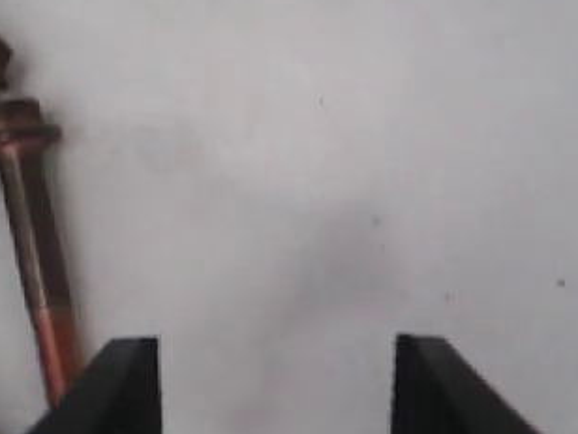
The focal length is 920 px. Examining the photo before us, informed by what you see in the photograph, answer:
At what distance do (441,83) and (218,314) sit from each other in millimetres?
82

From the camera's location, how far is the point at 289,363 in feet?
0.721

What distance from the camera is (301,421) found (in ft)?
0.715

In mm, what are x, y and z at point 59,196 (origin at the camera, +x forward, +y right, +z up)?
(218, -54, 5)

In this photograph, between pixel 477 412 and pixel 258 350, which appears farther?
pixel 258 350

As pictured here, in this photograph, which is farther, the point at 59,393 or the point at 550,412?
the point at 550,412

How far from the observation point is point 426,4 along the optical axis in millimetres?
241

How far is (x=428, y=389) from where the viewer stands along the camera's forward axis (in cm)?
10.1

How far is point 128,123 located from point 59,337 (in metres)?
0.056

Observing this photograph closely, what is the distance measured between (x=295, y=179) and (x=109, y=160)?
4.5 centimetres

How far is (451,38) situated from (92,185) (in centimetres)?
9.9

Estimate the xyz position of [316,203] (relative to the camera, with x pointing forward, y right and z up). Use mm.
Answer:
(227, 7, 3)

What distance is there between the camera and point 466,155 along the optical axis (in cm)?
23.5

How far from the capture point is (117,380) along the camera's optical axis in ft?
0.335

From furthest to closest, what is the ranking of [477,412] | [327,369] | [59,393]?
[327,369]
[59,393]
[477,412]

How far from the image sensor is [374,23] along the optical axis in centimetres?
23.8

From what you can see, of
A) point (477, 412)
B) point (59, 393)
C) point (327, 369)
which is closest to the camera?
point (477, 412)

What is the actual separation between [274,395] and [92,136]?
0.075 m

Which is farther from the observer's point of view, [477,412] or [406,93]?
[406,93]

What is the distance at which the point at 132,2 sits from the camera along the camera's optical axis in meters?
0.229

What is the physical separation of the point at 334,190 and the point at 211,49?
47 millimetres

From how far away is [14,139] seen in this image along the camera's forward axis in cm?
20.1

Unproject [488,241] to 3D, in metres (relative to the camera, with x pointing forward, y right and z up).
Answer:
(0.232, 0.050, -0.006)
